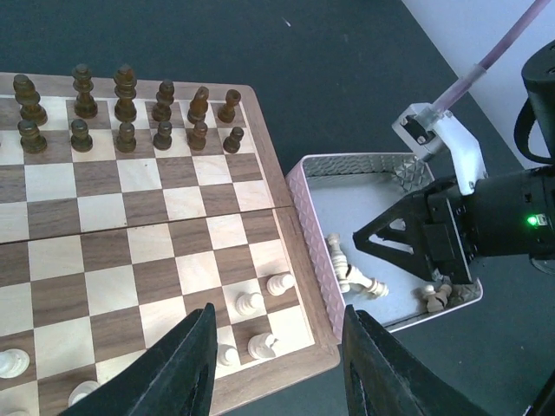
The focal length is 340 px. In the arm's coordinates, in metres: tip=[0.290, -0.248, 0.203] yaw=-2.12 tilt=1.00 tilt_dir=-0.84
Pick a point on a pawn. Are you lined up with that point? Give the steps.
Pawn: pixel (231, 143)
Spot straight below the gripper: (183, 364)
Error right in the picture ≈ 0.015 m
Error up in the picture ≈ 0.182 m
Picture right, in the arm's axes = (cos(yaw), sin(yaw)) = (cos(-2.12), sin(-2.12)) = (-0.522, -0.853)
Picture up, in the arm's axes = (-sin(yaw), cos(yaw)) = (0.853, -0.522)
Move = error right × picture right + error up × picture up = 0.015 × (-0.522, -0.853) + 0.182 × (0.853, -0.522) = (0.147, -0.108) m
New position = tip + move = (0.290, -0.248) + (0.147, -0.108) = (0.437, -0.356) m
Distance to move = √(0.147² + (-0.108)²) = 0.182 m
Lined up (within 0.02 m)? 0.182 ≥ 0.02, so no
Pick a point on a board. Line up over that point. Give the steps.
Board: pixel (120, 243)
Spot straight below the gripper: (183, 364)
Error right in the picture ≈ -0.057 m
Error up in the picture ≈ 0.079 m
Picture right, in the arm's axes = (cos(yaw), sin(yaw)) = (cos(-2.12), sin(-2.12)) = (-0.522, -0.853)
Picture up, in the arm's axes = (-sin(yaw), cos(yaw)) = (0.853, -0.522)
Move = error right × picture right + error up × picture up = -0.057 × (-0.522, -0.853) + 0.079 × (0.853, -0.522) = (0.097, 0.007) m
New position = tip + move = (0.290, -0.248) + (0.097, 0.007) = (0.387, -0.241) m
Distance to move = √(0.097² + 0.007²) = 0.097 m
Lined up before the move (within 0.02 m)? 0.097 ≥ 0.02, so no
